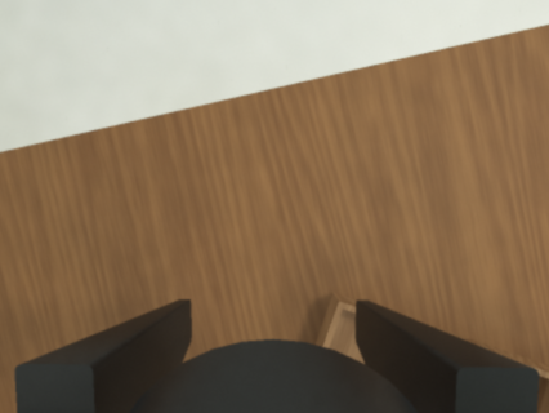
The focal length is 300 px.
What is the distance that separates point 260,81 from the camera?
3.348ft

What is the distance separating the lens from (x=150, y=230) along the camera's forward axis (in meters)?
0.295

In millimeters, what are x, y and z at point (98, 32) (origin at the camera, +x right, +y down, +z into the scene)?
(-589, -577, 1019)

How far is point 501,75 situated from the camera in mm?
291

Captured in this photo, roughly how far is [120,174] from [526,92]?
39.1 centimetres

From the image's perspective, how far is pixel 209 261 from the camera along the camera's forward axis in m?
0.295

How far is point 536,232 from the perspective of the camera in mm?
293

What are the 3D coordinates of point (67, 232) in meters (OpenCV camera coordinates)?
(-0.204, 0.027, 0.295)

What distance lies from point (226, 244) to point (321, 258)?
0.094 metres

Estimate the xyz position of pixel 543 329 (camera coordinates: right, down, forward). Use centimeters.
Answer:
(25.8, 11.9, 29.5)

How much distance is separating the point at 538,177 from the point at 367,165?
0.522 ft

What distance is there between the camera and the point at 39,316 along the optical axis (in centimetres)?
29.7

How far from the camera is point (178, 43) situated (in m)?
1.019

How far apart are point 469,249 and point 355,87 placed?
189 mm

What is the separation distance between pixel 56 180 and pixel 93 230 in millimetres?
61

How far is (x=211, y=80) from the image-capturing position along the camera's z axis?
1.021m

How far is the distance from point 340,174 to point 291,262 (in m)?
0.097

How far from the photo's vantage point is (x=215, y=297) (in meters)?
0.296
